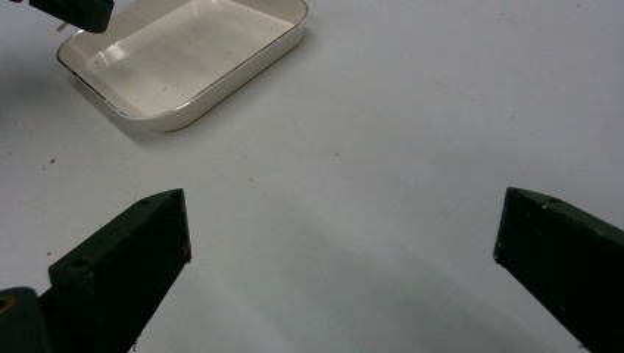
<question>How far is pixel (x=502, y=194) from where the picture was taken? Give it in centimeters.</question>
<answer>14.4 cm.</answer>
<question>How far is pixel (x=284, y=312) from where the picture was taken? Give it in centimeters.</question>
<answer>12.5 cm.</answer>
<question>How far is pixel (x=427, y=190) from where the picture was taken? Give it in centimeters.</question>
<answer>15.0 cm.</answer>
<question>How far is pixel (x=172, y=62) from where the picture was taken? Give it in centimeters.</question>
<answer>23.5 cm.</answer>
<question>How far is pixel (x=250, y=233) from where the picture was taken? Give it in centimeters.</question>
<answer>14.8 cm.</answer>
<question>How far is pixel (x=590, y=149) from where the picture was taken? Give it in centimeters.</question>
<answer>15.3 cm.</answer>
